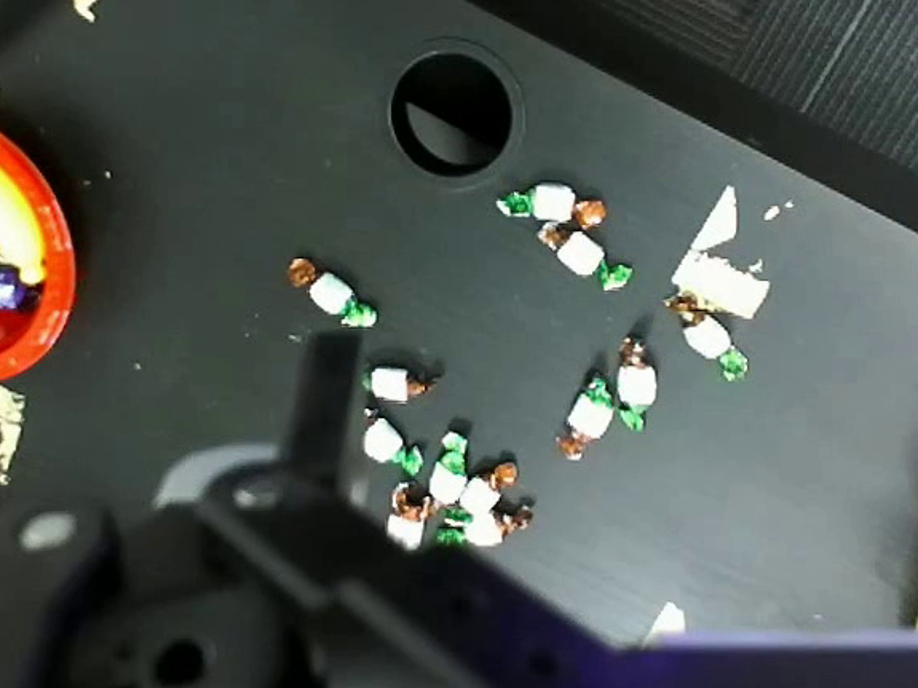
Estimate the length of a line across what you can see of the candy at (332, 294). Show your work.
Actual size ≈ 6.1 cm
Edges: (293, 260), (367, 326)
Size in the image = √((367 - 293)² + (326 - 260)²) = 99 px
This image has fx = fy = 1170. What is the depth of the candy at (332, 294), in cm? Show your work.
Depth = focal length × actual size / size in the image = 1170 × 6.1 / 99 = 72.1 cm
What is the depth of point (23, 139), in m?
0.746
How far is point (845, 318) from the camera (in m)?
0.657
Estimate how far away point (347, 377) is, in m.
0.138
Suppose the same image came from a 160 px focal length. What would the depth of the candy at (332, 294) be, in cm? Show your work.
Depth = focal length × actual size / size in the image = 160 × 6.1 / 99 = 9.9 cm
